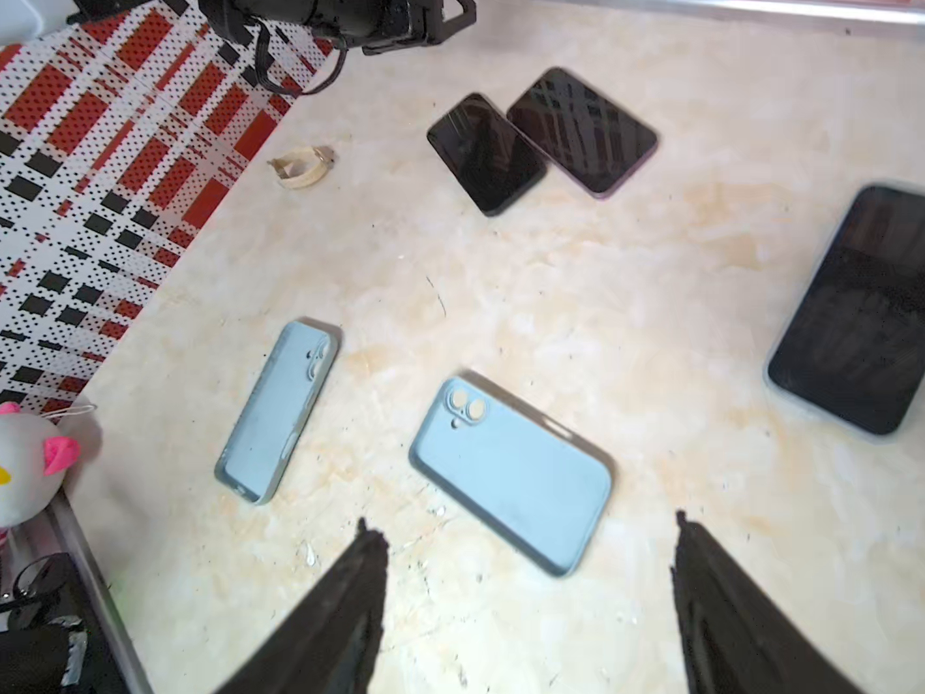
Input: The case located at (x=527, y=476) — real length?
Options: 29 centimeters | 15 centimeters
Output: 15 centimeters
Input: Which is nearer to the camera, would you say: the case located at (x=527, y=476) or the glossy black rectangular phone located at (x=496, y=166)?
Options: the glossy black rectangular phone | the case
Output: the case
